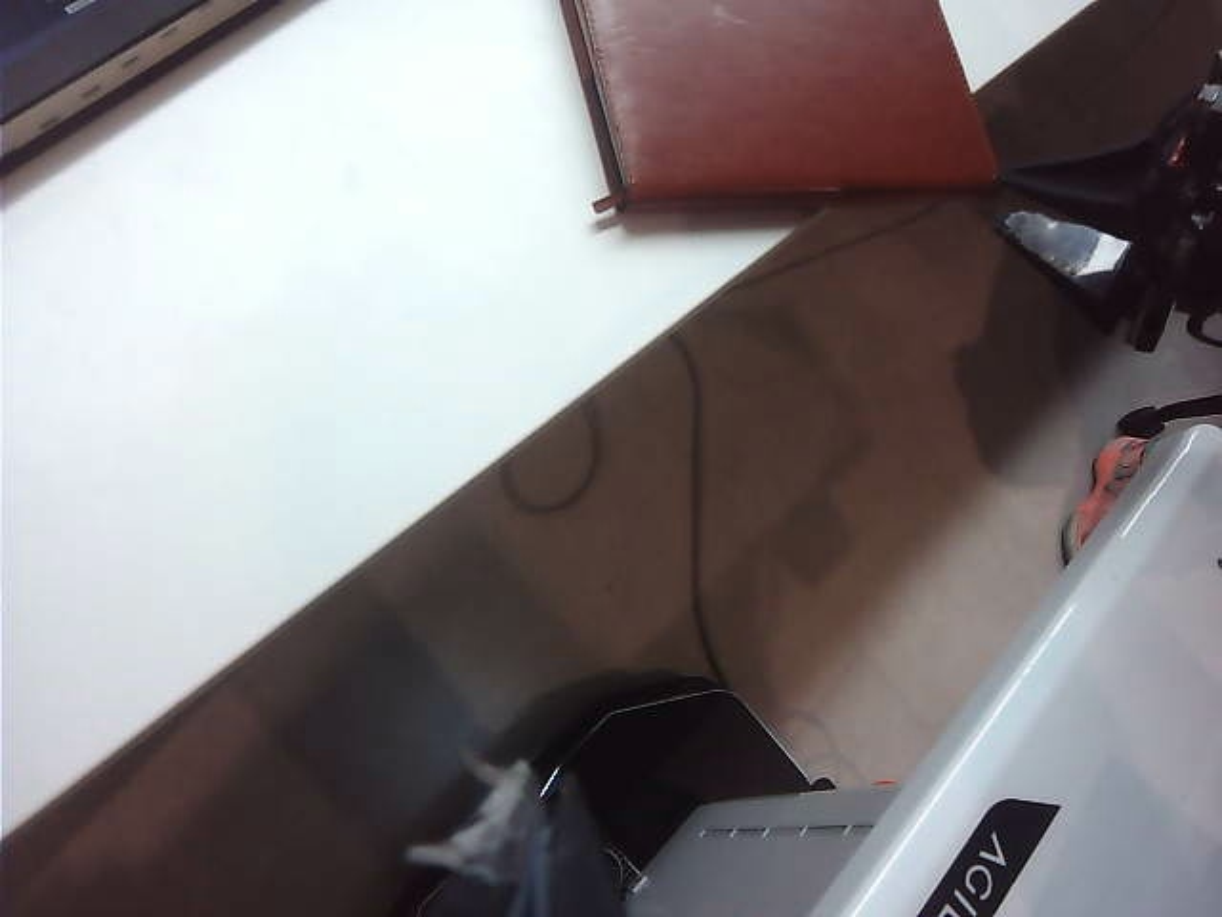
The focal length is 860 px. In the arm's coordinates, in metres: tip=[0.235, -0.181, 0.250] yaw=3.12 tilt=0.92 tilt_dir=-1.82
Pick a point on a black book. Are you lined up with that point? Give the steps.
Black book: at (96, 46)
Going straight down, the gripper lands at: (352, 805)
Error right in the picture ≈ -0.139 m
Error up in the picture ≈ 0.248 m
Picture right, in the arm's axes = (cos(yaw), sin(yaw)) = (cos(3.12), sin(3.12)) = (-1.000, 0.022)
Picture up, in the arm's axes = (-sin(yaw), cos(yaw)) = (-0.022, -1.000)
Move = error right × picture right + error up × picture up = -0.139 × (-1.000, 0.022) + 0.248 × (-0.022, -1.000) = (0.134, -0.251) m
Goal = tip + move = (0.235, -0.181) + (0.134, -0.251) = (0.369, -0.432) m
Length of the move = √(0.134² + (-0.251)²) = 0.285 m
Lined up (within 0.02 m)? 0.285 ≥ 0.02, so no
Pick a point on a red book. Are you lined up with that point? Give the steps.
Red book: at (783, 98)
Going straight down, the gripper lands at: (352, 805)
Error right in the picture ≈ 0.140 m
Error up in the picture ≈ 0.323 m
Picture right, in the arm's axes = (cos(yaw), sin(yaw)) = (cos(3.12), sin(3.12)) = (-1.000, 0.022)
Picture up, in the arm's axes = (-sin(yaw), cos(yaw)) = (-0.022, -1.000)
Move = error right × picture right + error up × picture up = 0.140 × (-1.000, 0.022) + 0.323 × (-0.022, -1.000) = (-0.147, -0.320) m
Goal = tip + move = (0.235, -0.181) + (-0.147, -0.320) = (0.088, -0.501) m
Length of the move = √((-0.147)² + (-0.320)²) = 0.352 m
Lined up (within 0.02 m)? 0.352 ≥ 0.02, so no
